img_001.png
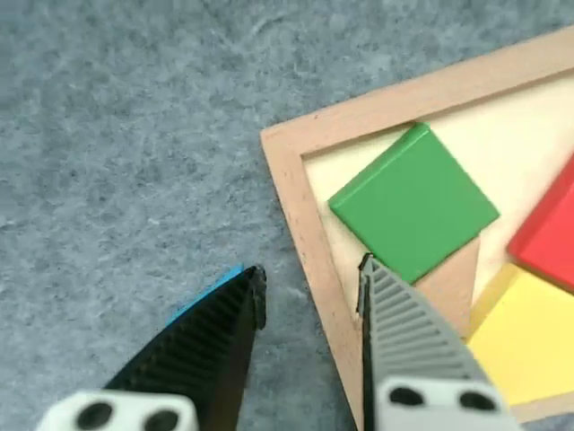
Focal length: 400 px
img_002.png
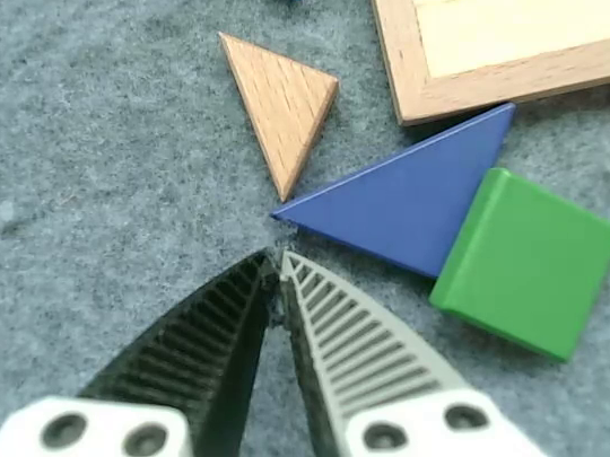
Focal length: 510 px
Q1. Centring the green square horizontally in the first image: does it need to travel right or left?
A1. Left

